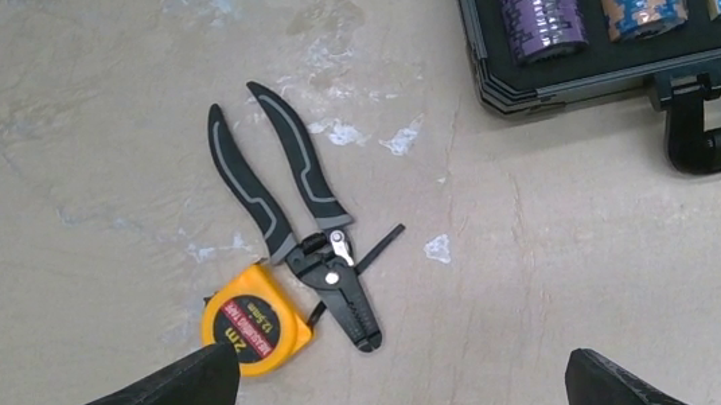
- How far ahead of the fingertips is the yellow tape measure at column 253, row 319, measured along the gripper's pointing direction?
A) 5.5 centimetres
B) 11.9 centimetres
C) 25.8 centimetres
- B)
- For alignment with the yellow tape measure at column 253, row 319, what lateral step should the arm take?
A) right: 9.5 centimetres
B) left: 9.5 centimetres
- B)
